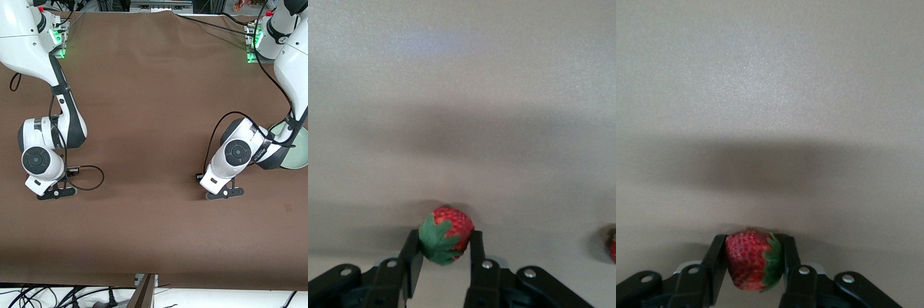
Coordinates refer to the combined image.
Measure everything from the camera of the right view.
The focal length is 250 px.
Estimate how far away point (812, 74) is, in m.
0.139
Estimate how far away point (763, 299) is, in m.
0.156
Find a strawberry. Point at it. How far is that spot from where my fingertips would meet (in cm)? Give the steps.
Where the fingertips would meet: at (753, 250), depth ≈ 16.4 cm
Strawberry: at (751, 260), depth ≈ 13.2 cm
Forward = object depth − fingertip depth = 13.2 − 16.4 = -3.2 cm
Right of the fingertips ≈ 0.1 cm
Down from the fingertips ≈ -0.7 cm
Total distance = √(forward² + right² + down²) = √((-3.2)² + 0.1² + (-0.7)²) = 3.3 cm
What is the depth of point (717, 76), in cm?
13.8
